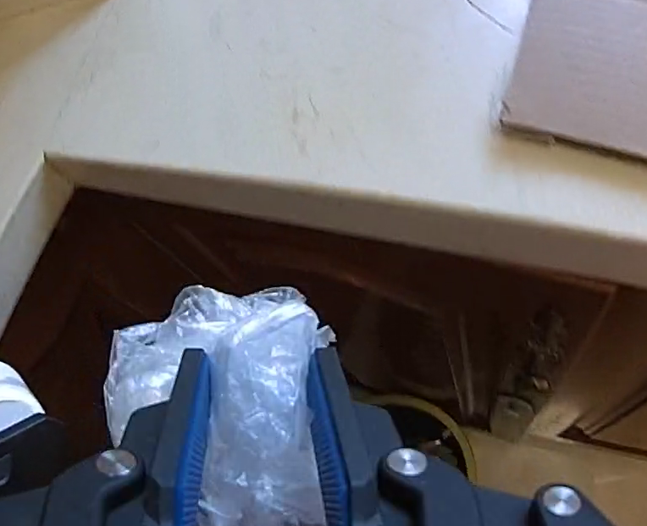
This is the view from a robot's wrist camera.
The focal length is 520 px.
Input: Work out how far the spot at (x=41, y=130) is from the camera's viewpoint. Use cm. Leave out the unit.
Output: 31.7
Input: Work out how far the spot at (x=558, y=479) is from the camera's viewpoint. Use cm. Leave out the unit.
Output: 74.3
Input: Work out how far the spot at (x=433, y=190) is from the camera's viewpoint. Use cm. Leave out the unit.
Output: 20.3
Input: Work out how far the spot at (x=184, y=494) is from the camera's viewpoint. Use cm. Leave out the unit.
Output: 7.7
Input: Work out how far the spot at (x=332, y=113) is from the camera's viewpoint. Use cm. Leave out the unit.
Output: 23.7
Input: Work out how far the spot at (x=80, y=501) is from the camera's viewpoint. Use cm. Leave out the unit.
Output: 6.7
